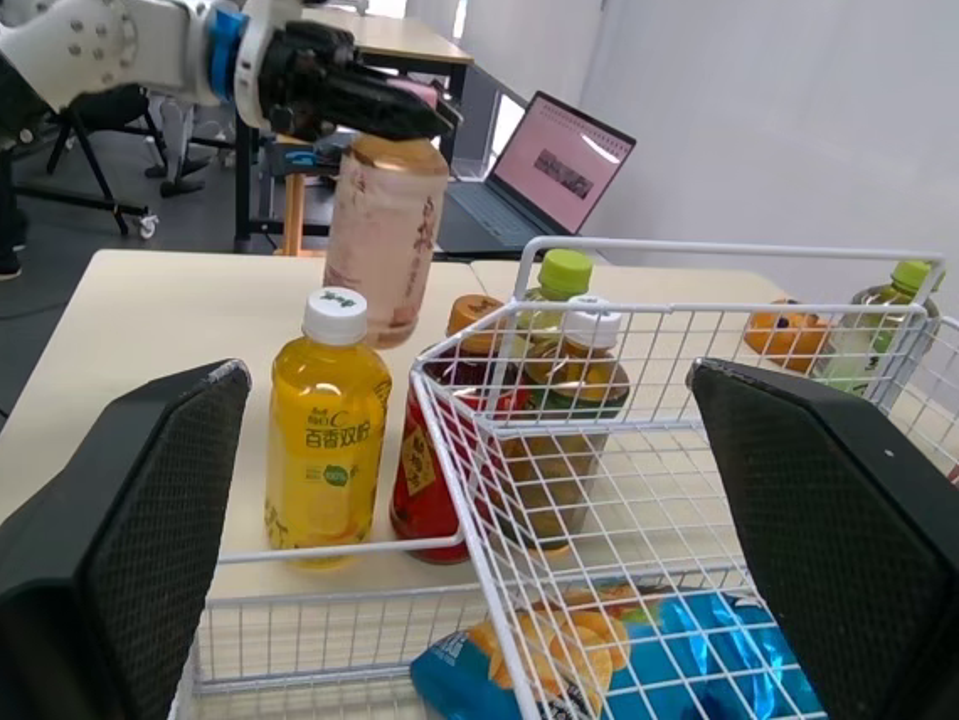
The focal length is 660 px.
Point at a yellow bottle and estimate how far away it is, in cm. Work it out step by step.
Position in the image: (328, 382)
Opposite edges: (269, 415), (384, 423)
Apparent size = √((384 − 269)² + (423 − 415)²) = 115 px
Real size ≈ 5.7 cm
Distance = focal length × real size ÷ apparent size = 660 × 5.7 ÷ 115 = 32.7 cm
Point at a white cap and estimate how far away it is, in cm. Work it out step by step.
Position in the image: (337, 312)
Opposite edges: (305, 312), (366, 319)
Apparent size = √((366 − 305)² + (319 − 312)²) = 61 px
Real size ≈ 2.8 cm
Distance = focal length × real size ÷ apparent size = 660 × 2.8 ÷ 61 = 30.3 cm
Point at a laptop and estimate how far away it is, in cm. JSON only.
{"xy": [561, 160], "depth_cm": 112.9}
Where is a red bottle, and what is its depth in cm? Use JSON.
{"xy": [423, 510], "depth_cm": 36.1}
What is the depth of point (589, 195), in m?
1.062
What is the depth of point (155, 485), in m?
0.067
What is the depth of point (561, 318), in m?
0.343
